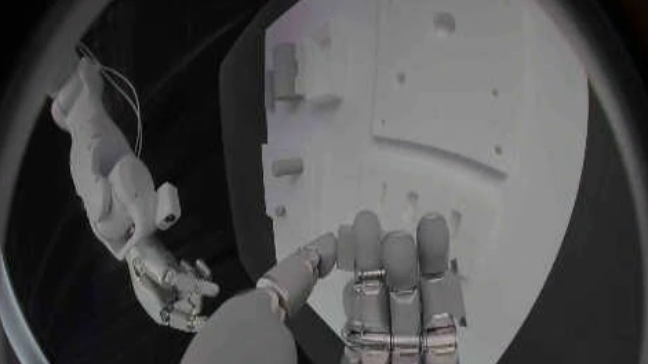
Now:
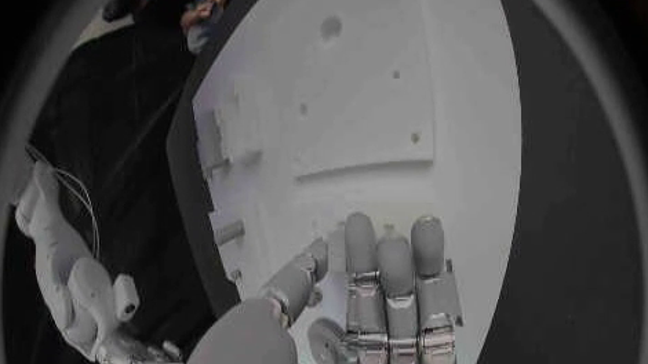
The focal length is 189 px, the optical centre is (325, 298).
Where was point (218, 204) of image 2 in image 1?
[275, 137]
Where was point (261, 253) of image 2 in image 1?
[316, 196]
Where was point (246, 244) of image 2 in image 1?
[300, 183]
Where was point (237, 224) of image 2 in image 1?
[296, 161]
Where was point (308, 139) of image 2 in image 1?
[398, 107]
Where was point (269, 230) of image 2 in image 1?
[331, 178]
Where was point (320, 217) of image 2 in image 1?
[392, 181]
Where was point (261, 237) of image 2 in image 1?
[320, 182]
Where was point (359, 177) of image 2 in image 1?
[438, 160]
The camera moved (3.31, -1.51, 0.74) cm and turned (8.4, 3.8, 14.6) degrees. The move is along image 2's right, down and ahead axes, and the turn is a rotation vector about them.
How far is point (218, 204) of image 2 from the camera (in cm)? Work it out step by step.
Match in image 1: (275, 137)
Lens distortion: too large to triangulate
Depth by eye: about 27.4 cm
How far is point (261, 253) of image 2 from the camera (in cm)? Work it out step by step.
Match in image 1: (316, 196)
Lens distortion: too large to triangulate
Depth by eye: about 22.4 cm
